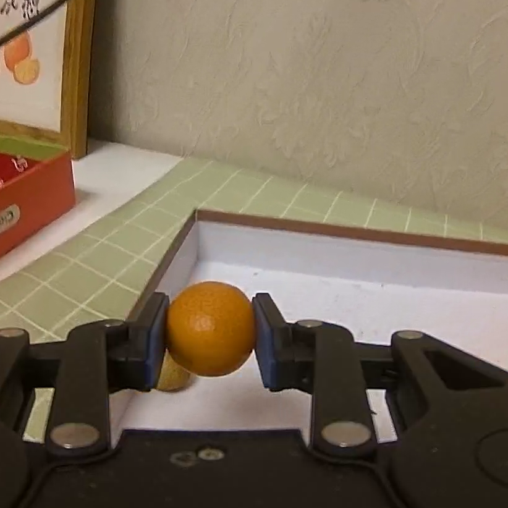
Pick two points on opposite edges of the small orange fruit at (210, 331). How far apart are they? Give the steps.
True span ≈ 2.9 cm
Edges: (210, 281), (210, 376)
Span in the image = 376 - 281 = 95 px
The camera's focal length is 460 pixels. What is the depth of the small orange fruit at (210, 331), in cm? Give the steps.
Distance from the camera = focal length × true span / span in the image = 460 × 2.9 / 95 = 14.0 cm
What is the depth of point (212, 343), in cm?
12.9
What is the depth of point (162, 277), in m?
0.28
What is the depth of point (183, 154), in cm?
59.3
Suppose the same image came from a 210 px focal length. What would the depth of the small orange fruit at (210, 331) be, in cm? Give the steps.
Distance from the camera = focal length × true span / span in the image = 210 × 2.9 / 95 = 6.4 cm
